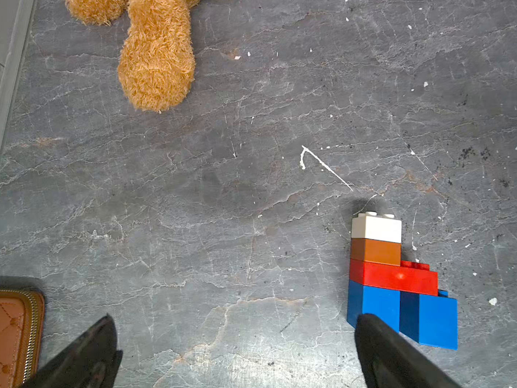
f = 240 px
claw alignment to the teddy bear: left 7.5 centimetres / up 9.0 centimetres
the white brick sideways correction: right 12.3 centimetres
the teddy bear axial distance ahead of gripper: 19.4 centimetres
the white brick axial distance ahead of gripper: 12.3 centimetres
